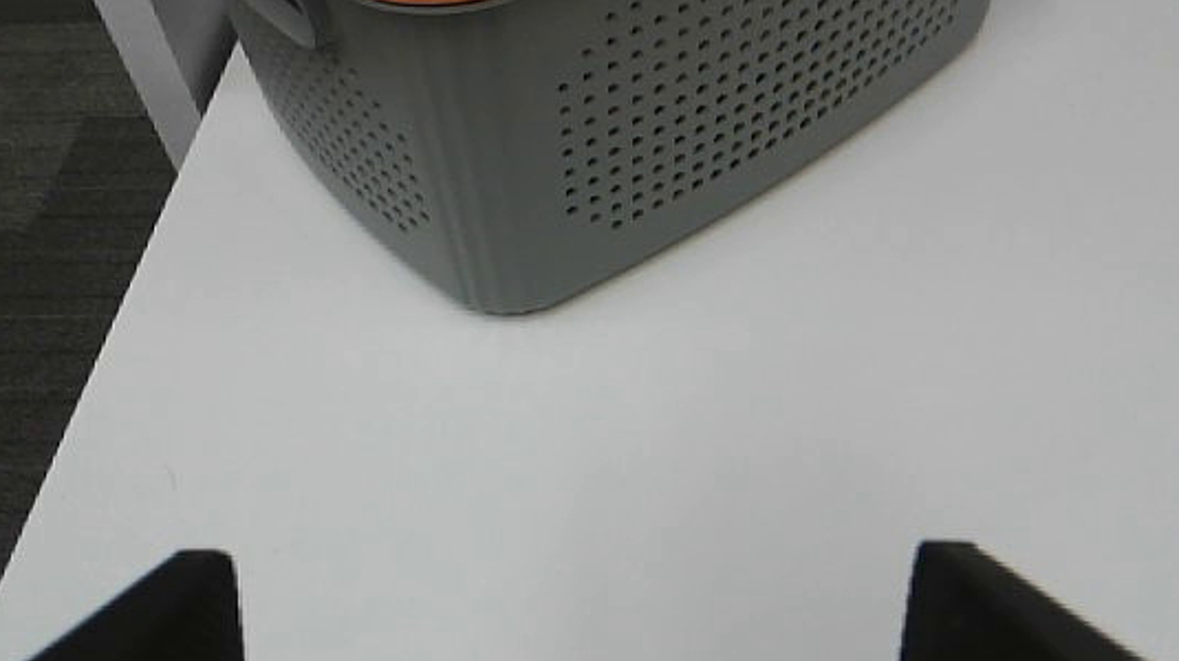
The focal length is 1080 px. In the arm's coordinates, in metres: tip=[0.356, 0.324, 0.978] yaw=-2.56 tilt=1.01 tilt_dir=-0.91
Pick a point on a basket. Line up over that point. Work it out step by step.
Basket: at (706, 78)
Where the gripper would land: below the image
Error right in the image ~ 0.037 m
Error up in the image ~ 0.286 m
Image right, in the arm's axes = (cos(yaw), sin(yaw)) = (cos(-2.56), sin(-2.56)) = (-0.836, -0.549)
Image up, in the arm's axes = (-sin(yaw), cos(yaw)) = (0.549, -0.836)
Move = error right * image right + error up * image up = 0.037 * (-0.836, -0.549) + 0.286 * (0.549, -0.836) = (0.126, -0.259) m
Target = tip + move = (0.356, 0.324) + (0.126, -0.259) = (0.482, 0.065) m
Distance to move = sqrt(0.126**2 + (-0.259)**2) = 0.288 m
Lined up already (within 0.02 m)? 0.288 >= 0.02, so no
